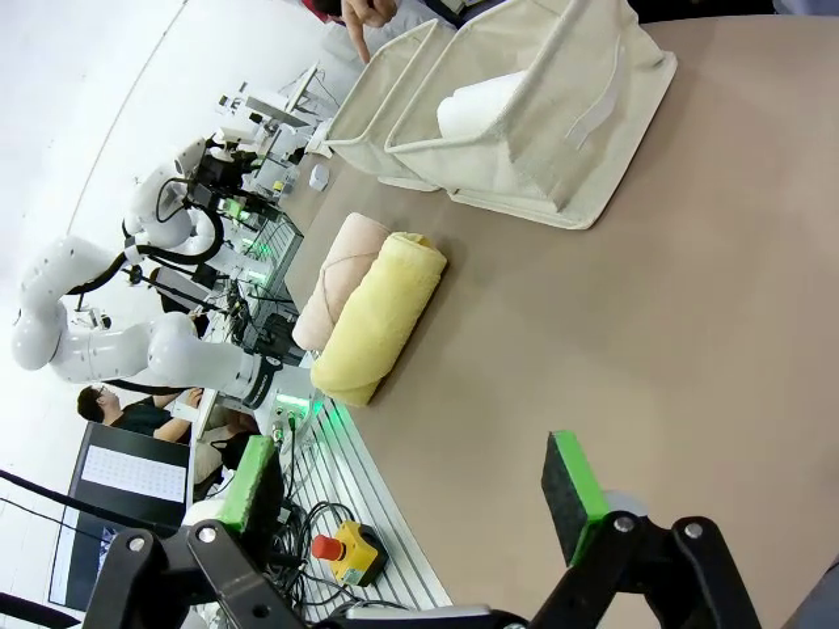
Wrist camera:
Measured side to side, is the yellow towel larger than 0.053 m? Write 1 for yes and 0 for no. 1
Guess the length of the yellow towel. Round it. End to end, the yellow towel spans about 0.23 m.
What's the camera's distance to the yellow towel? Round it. Looking through the camera, the yellow towel is about 0.54 m away.
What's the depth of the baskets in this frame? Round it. From where the picture was taken, the baskets are about 0.34 m away.
